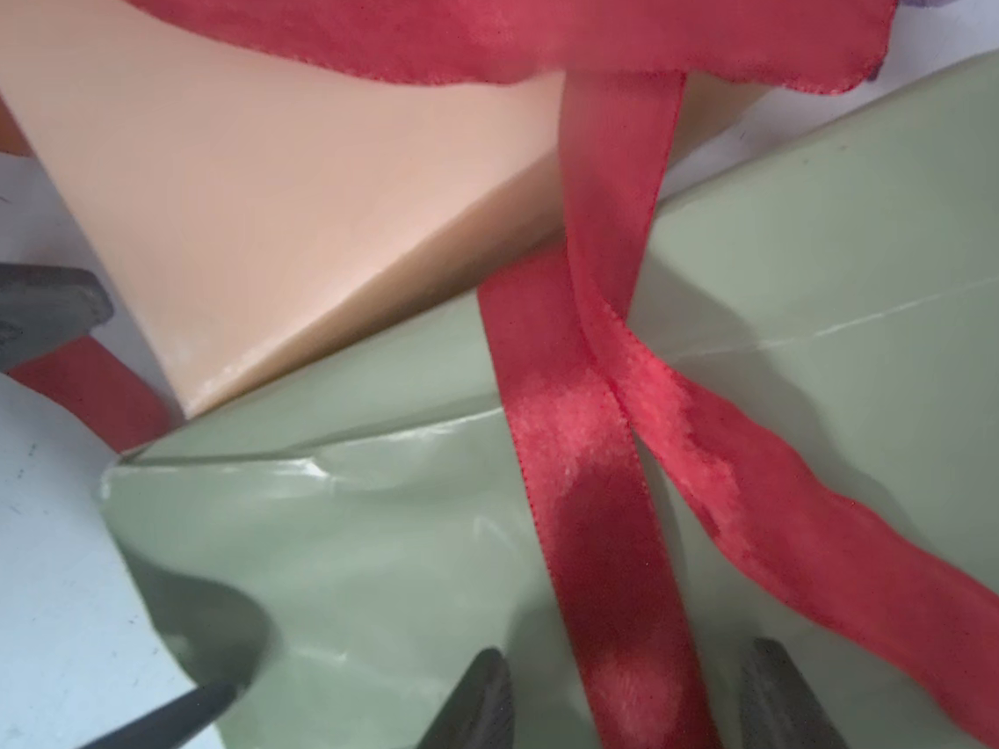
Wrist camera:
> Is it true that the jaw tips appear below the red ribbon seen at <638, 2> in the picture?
yes
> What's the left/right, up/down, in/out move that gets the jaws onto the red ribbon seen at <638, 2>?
0.2 in to the right, 3.6 in up, 2.0 in forward
